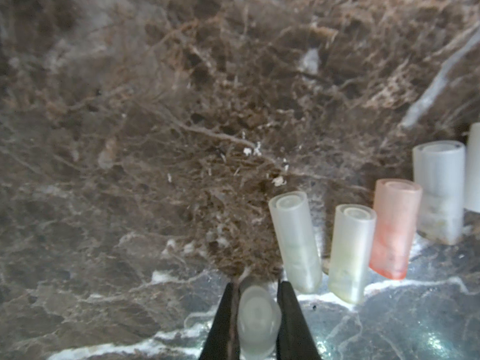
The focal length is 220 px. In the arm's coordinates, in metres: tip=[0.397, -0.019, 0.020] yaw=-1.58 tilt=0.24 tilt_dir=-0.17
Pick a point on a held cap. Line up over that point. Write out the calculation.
Held cap: at (257, 324)
Going straight down, the gripper lands at: (256, 280)
Error right in the image ≈ -0.001 m
Error up in the image ≈ 0.010 m (as if seen from straight overhead; perspective puts the point's pixel below the landing spot)
Image right, in the arm's axes = (cos(yaw), sin(yaw)) = (cos(-1.58), sin(-1.58)) = (-0.009, -1.000)
Image up, in the arm's axes = (-sin(yaw), cos(yaw)) = (1.000, -0.009)
Move = error right · image right + error up · image up = -0.001 · (-0.009, -1.000) + 0.010 · (1.000, -0.009) = (0.010, 0.001) m
New position = tip + move = (0.397, -0.019) + (0.010, 0.001) = (0.407, -0.018) m
Length of the move = √(0.010² + 0.001²) = 0.010 m
Lined up already (within 0.02 m)? 0.010 < 0.02, so yes
